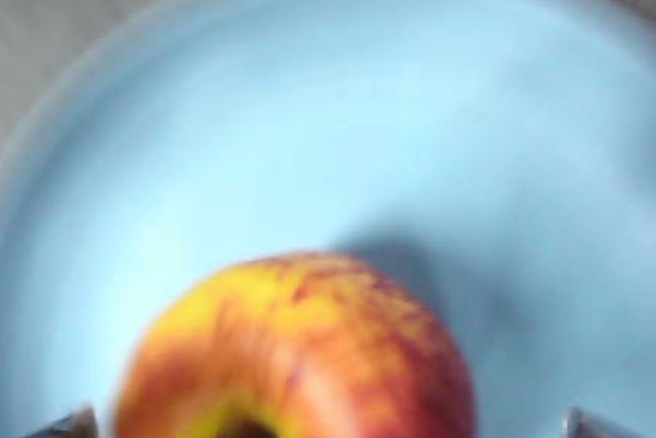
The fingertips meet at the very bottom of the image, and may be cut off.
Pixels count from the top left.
The apple seen at (294, 424) sits 2.8 cm from the gripper's fingertips.
The plate seen at (439, 112) appears at a camera distance of 16.6 cm.
Relative to my fingers, the plate seen at (439, 112) is on my right.
In the gripper's frame, the plate seen at (439, 112) sits relative to its pointing line, up or down, at 5.3 cm up.
